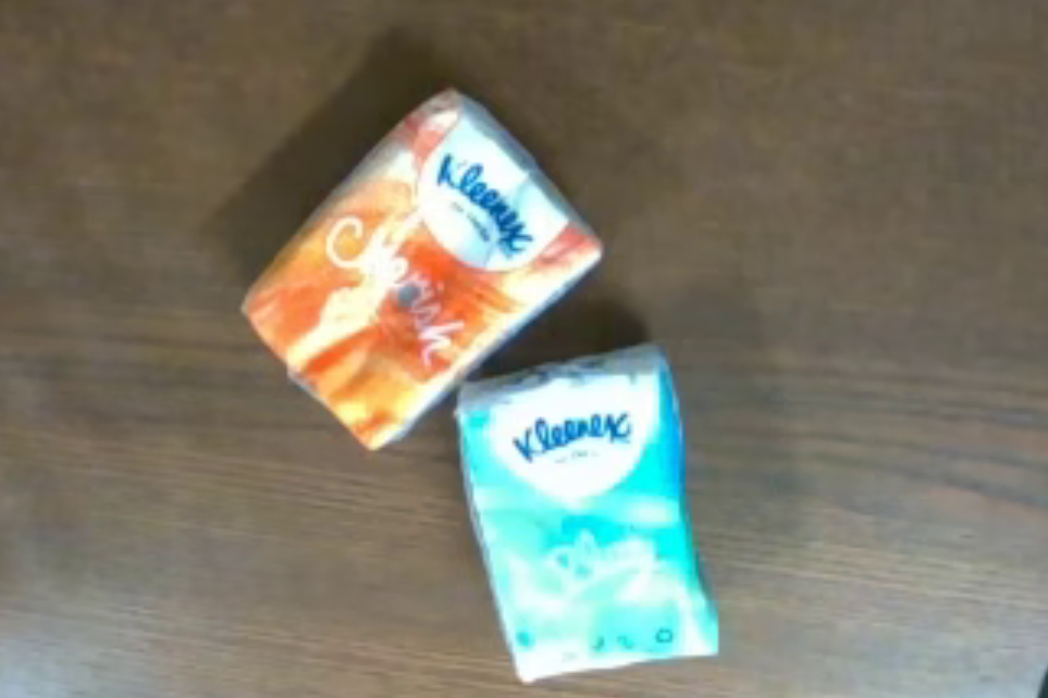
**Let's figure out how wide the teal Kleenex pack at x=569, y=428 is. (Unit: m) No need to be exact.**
about 0.05 m

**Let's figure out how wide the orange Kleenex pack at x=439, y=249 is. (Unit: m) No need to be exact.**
about 0.05 m

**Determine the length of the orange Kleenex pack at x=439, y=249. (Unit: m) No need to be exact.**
about 0.08 m

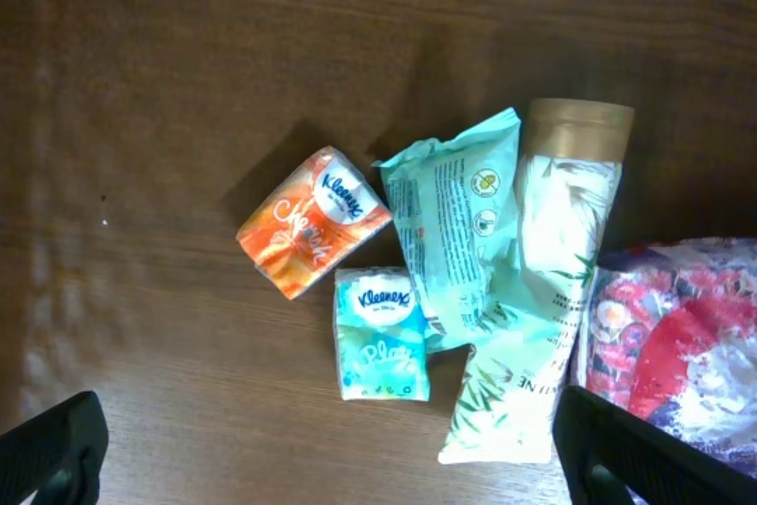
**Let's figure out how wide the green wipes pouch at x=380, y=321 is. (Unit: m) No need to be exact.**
about 0.05 m

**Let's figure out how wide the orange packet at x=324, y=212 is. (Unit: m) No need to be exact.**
about 0.05 m

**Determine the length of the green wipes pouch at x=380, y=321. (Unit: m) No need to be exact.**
about 0.08 m

